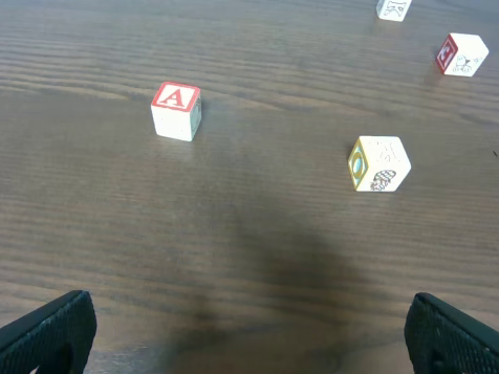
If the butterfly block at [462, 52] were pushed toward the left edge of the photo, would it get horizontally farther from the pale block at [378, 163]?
No.
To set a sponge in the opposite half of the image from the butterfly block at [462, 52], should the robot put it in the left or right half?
Left.
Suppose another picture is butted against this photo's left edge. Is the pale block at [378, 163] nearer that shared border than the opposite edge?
No.
